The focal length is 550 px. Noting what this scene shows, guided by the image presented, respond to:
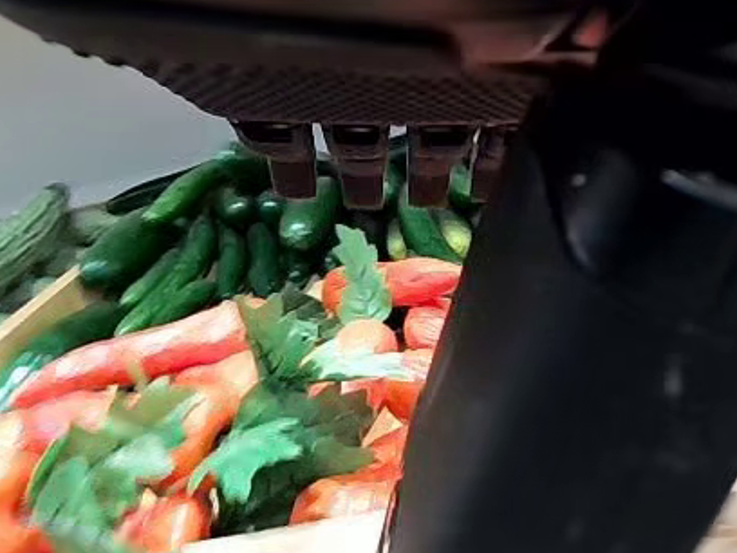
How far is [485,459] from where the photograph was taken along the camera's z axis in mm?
67

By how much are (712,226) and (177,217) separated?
0.50 m

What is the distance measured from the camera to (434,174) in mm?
144

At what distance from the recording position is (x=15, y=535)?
192mm

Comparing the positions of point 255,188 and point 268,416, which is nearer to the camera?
point 268,416

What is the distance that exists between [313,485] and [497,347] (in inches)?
5.16

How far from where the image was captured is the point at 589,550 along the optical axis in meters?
0.07

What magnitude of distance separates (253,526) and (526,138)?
155 millimetres

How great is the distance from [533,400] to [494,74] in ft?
0.12

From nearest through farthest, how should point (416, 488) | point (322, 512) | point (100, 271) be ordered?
1. point (416, 488)
2. point (322, 512)
3. point (100, 271)

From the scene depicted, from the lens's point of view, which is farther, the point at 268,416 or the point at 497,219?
the point at 268,416

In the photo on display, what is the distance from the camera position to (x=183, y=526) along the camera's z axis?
0.561 ft

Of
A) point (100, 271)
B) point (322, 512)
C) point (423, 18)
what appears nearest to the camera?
point (423, 18)

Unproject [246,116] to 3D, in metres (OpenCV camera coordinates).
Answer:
(-0.019, -0.026, 0.088)

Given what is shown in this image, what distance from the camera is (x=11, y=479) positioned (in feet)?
0.70

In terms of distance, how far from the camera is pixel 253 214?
49.1cm

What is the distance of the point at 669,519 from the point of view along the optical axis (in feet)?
0.20

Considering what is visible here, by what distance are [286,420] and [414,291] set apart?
0.408 ft

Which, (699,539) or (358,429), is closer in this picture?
(699,539)

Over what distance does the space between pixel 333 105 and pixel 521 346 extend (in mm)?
45

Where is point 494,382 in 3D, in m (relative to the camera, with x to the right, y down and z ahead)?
(0.015, 0.012, 0.065)

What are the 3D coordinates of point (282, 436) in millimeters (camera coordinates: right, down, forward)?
(-27, 51, 181)

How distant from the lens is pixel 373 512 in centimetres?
16.4
